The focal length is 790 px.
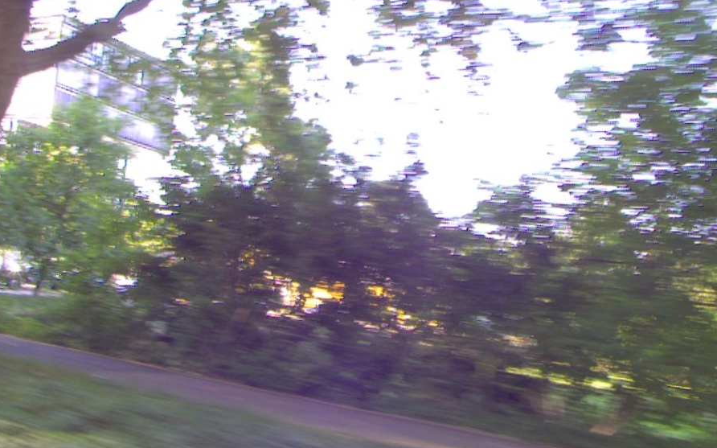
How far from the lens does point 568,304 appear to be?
13004 mm

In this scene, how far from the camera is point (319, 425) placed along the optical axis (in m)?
9.05

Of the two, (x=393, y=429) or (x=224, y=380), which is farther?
(x=224, y=380)

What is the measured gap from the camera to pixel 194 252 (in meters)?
17.2

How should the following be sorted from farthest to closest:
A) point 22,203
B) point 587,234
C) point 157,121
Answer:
point 22,203 > point 157,121 > point 587,234

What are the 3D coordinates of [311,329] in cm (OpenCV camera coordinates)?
(-88, 191, 1482)

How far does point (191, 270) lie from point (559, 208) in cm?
800

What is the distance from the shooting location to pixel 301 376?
12.7 metres

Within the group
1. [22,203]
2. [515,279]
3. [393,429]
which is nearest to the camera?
[393,429]

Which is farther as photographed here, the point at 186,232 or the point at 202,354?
the point at 186,232

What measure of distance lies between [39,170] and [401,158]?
17.8 metres

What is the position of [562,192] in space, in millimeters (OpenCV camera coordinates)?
(3725, -536, 14582)

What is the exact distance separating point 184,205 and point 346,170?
3.54m

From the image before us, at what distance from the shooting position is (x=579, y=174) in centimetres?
1369

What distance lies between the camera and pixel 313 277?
564 inches

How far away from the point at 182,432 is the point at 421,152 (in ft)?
27.3

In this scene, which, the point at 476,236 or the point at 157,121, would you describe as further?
the point at 157,121

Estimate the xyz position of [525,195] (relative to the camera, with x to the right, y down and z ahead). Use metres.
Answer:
(2.91, -0.45, 13.85)

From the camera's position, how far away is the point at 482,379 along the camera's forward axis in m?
12.4

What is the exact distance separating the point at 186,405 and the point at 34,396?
2.13m

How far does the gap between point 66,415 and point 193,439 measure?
4.45ft

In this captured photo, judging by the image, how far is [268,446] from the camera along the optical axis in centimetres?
674

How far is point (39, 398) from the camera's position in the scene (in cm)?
788
